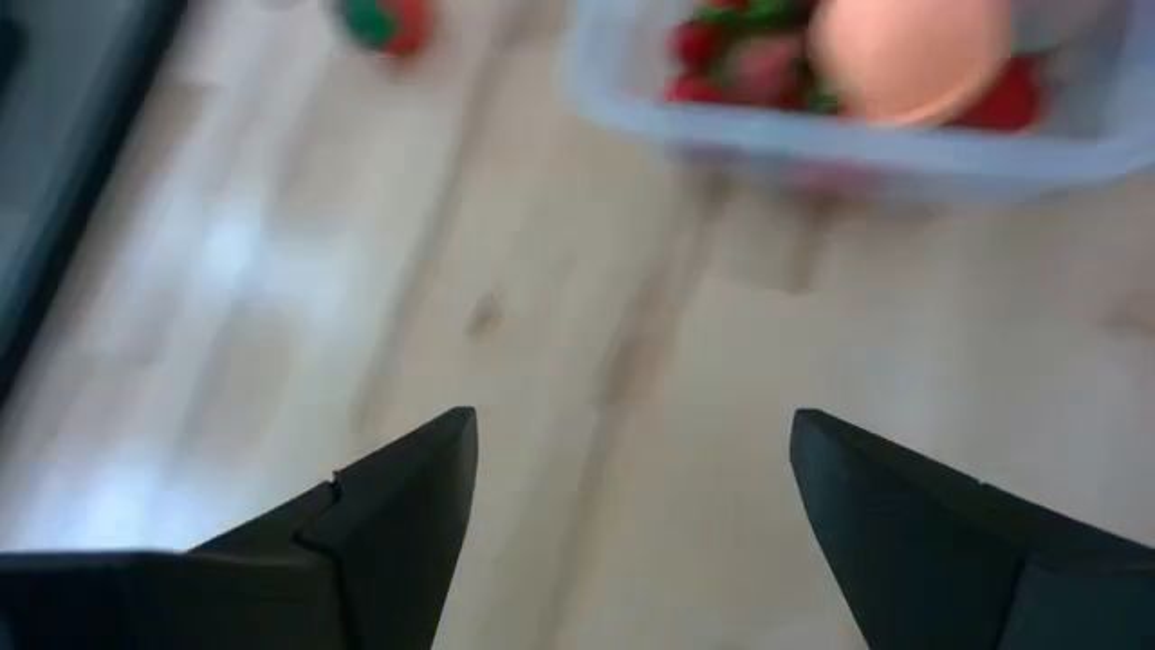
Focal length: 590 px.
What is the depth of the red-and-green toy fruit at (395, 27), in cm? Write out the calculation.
True size ≈ 4.1 cm
Endpoints: (349, 27), (430, 27)
Size in the image = 430 - 349 = 81 px
Distance from the camera = focal length × true size / size in the image = 590 × 4.1 / 81 = 29.9 cm
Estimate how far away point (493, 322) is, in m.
0.258
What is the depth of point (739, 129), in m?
0.171
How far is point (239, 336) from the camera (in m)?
0.300
